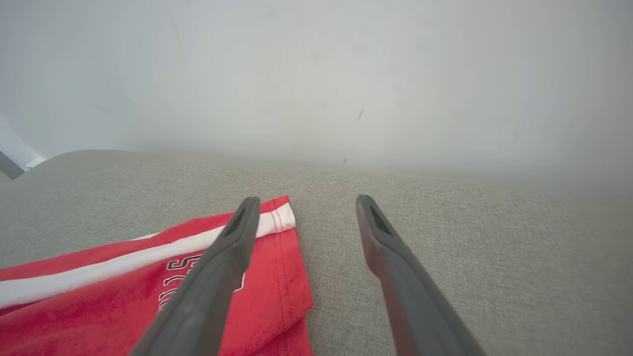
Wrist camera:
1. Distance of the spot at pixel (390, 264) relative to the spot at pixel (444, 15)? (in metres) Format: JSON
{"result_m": 0.290}
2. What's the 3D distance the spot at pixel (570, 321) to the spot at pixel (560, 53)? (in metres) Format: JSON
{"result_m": 0.263}
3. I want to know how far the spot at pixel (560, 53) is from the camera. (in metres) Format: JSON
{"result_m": 0.233}
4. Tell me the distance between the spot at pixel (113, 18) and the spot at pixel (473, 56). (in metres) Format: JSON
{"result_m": 0.506}
